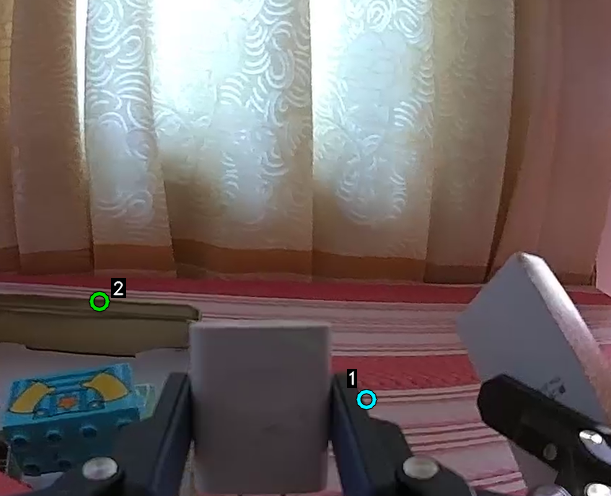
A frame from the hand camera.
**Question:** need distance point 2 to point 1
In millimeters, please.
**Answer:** 208 mm or so.

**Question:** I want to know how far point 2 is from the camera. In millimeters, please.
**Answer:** Roughly 297 mm from the viewpoint.

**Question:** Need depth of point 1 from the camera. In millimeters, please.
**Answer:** 302 mm.

